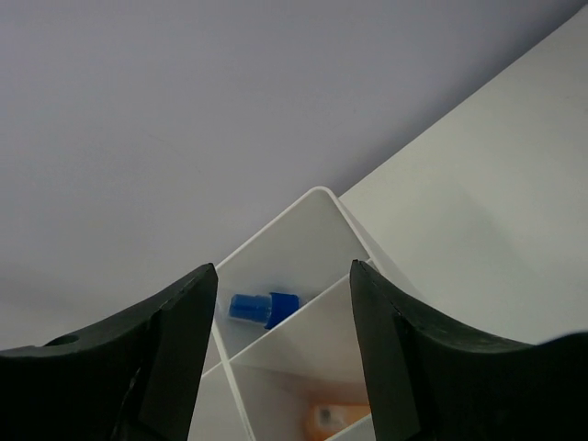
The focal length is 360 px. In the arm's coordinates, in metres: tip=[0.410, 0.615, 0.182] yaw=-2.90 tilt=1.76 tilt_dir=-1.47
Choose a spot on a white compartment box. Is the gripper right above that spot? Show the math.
White compartment box: pixel (264, 377)
Where the gripper would land: (430, 409)
Error right in the image ≈ -0.057 m
Error up in the image ≈ -0.001 m
Image right, in the arm's axes = (cos(yaw), sin(yaw)) = (cos(-2.90), sin(-2.90)) = (-0.971, -0.239)
Image up, in the arm's axes = (-sin(yaw), cos(yaw)) = (0.239, -0.971)
Move = error right × image right + error up × image up = -0.057 × (-0.971, -0.239) + (-0.001) × (0.239, -0.971) = (0.055, 0.015) m
Goal = tip + move = (0.410, 0.615) + (0.055, 0.015) = (0.465, 0.630) m
Distance to move = √(0.055² + 0.015²) = 0.057 m
Lined up (within 0.02 m)? 0.057 ≥ 0.02, so no
